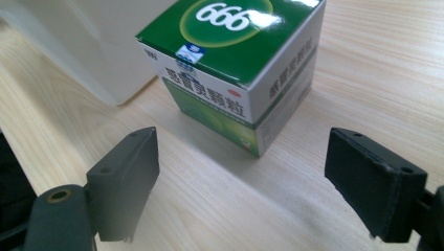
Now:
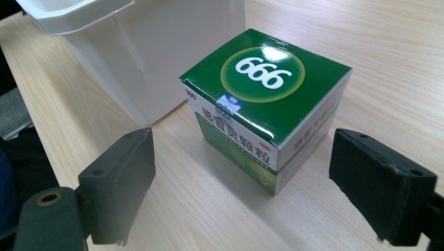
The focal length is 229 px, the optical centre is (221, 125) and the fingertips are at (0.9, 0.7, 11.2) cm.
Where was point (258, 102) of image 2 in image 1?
[222, 46]
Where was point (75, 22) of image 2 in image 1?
out of view
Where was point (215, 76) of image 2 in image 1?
[174, 29]
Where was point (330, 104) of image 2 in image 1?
[306, 40]
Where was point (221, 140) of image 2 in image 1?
[194, 105]
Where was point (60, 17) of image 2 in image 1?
out of view
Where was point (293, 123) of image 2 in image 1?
[263, 61]
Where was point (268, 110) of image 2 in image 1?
[234, 52]
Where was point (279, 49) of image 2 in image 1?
out of view
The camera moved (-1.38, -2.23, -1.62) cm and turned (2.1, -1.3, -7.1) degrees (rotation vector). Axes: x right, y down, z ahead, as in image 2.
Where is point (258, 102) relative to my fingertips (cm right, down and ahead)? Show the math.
Match in image 1: (222, 46)
Lens distortion: small
With the camera's turn undone = (222, 46) rotated by (-2.1, 1.3, 7.1) degrees = (236, 56)
Disparity in y = 56 - 102 = -46 px
Pixels from centre = 56 - 125 = -69 px
Depth = (focal length × move down - pixels from centre × move ahead) / disparity = (229 × (-2.23) - (-69) × (-1.62)) / (-46) = (-510.67 - 111.78) / (-46) = -622.45 / (-46) = 13.5 cm
Right of the camera = (x - centre x) × depth / focal length = (258 - 221) × 13.5 / 229 = 2.2 cm
Down from the camera = (y - centre y) × depth / focal length = (102 - 125) × 13.5 / 229 = -1.4 cm
From the fingertips = (right, down, depth) - fingertips = (2.2, -1.4, 13.5) - (0.9, 0.7, 11.2) = (1.3, -2.1, 2.3) cm
Would closing now pinch that exact spot? no
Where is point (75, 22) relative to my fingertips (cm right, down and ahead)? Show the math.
Match in image 1: out of view, so can't triangulate
Depth by eye ≈ 13.2 cm
Right of the camera = (x - centre x) × depth / focal length = (75 - 221) × 13.2 / 229 = -8.4 cm
Down from the camera = (y - centre y) × depth / focal length = (22 - 125) × 13.2 / 229 = -5.9 cm
From the fingertips = (right, down, depth) - fingertips = (-8.4, -5.9, 13.2) - (0.9, 0.7, 11.2) = (-9.3, -6.6, 2.0) cm
Would closing now pinch that exact spot? no
